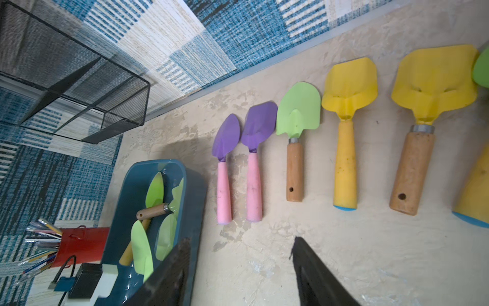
Pushing the yellow handle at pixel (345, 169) rightward: does that bring it nearer the image centre?

No

If the gripper moved sideways into the shovel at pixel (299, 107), which side of the gripper, right or left, would trail behind the contact, as the camera sees it?

Left

Cropping slivers off the image's upper edge, which object is lost sooner, the yellow handle or the shovel?

The shovel

Should someone behind the camera, looking the same way, grab the yellow handle with their left or right hand if they want to reach across their body?

Left

